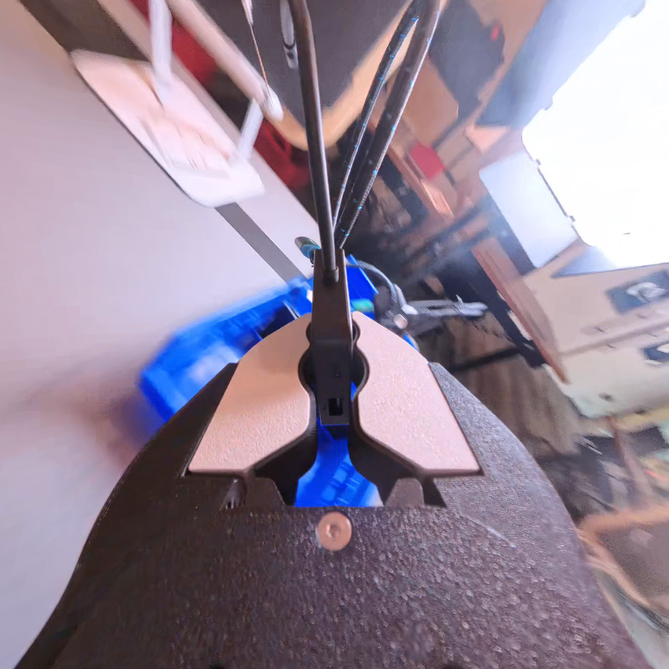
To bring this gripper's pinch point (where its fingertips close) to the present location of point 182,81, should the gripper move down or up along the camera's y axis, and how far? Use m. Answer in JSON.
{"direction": "up", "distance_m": 0.419}

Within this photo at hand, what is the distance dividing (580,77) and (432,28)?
39.0cm

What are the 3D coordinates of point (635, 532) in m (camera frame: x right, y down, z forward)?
(0.557, 0.368, 0.521)

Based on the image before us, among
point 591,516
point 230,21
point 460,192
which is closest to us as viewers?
point 230,21

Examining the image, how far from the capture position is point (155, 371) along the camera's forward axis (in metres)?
0.226

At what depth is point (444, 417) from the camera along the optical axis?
0.076 metres

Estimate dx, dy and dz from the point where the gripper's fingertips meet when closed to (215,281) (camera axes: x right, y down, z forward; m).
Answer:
(-0.153, -0.059, 0.216)

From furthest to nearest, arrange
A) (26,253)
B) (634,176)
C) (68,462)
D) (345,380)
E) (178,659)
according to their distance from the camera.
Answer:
(634,176)
(26,253)
(68,462)
(345,380)
(178,659)

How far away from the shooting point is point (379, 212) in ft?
7.044

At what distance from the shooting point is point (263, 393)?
8.3cm

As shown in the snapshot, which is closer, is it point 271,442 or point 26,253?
point 271,442

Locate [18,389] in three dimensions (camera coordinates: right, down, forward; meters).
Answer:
(-0.236, 0.041, 0.209)

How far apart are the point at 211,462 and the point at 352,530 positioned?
1.39 inches

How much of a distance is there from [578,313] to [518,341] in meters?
3.511

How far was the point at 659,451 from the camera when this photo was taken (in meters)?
2.470

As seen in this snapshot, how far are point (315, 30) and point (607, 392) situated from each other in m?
6.495

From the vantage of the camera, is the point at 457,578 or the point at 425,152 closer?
the point at 457,578

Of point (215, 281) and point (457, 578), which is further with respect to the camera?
point (215, 281)

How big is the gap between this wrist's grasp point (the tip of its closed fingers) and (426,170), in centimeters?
173.6

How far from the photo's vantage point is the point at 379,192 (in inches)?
92.55

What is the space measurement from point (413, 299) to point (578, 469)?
8.222 ft

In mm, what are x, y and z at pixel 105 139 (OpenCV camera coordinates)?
(-278, -236, 340)

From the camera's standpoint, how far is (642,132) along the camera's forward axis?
0.959 feet

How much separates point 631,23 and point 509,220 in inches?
8.48

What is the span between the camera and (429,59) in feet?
3.454

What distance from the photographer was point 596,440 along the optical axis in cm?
271.6

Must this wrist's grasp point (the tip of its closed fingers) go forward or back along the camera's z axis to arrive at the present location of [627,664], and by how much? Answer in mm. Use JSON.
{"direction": "back", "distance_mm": 105}
